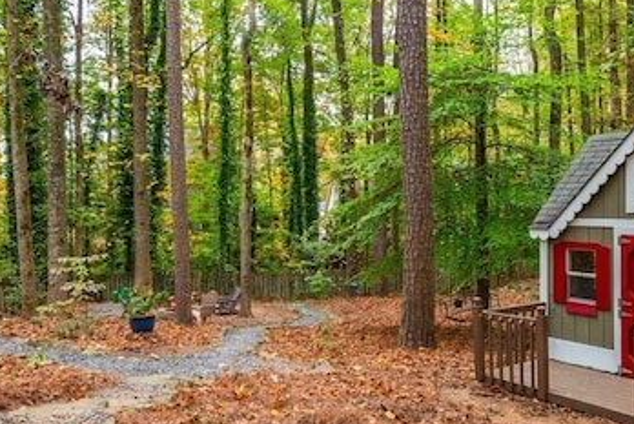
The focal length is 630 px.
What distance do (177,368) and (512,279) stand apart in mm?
13857

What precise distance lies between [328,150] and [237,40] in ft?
24.8

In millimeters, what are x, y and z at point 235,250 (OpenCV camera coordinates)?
(-2941, 1445, 24024)

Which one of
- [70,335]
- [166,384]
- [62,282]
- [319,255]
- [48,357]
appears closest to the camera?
[166,384]

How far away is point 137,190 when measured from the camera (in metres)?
16.0

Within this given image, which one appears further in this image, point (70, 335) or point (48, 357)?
point (70, 335)

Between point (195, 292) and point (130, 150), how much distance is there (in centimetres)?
532

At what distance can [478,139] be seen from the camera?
11.7 metres

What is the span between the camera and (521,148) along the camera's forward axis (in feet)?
38.3

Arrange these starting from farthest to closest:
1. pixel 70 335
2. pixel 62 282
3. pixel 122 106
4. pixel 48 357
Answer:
pixel 122 106
pixel 62 282
pixel 70 335
pixel 48 357

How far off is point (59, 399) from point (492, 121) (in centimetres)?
831

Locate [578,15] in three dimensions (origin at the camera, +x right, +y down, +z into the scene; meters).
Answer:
(7.18, -5.41, 16.47)

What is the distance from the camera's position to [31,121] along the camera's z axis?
18768 millimetres

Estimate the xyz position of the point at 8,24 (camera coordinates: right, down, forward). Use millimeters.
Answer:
(-5519, -3397, 12221)

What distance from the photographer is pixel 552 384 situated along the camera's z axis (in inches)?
297

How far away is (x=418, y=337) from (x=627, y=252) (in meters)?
3.74

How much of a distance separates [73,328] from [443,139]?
7646 millimetres

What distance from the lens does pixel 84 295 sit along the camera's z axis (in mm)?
15707

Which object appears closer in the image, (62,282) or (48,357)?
(48,357)

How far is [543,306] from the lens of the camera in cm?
873

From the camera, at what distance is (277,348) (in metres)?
11.2

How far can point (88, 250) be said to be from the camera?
22.7 meters

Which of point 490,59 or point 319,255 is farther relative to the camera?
point 319,255
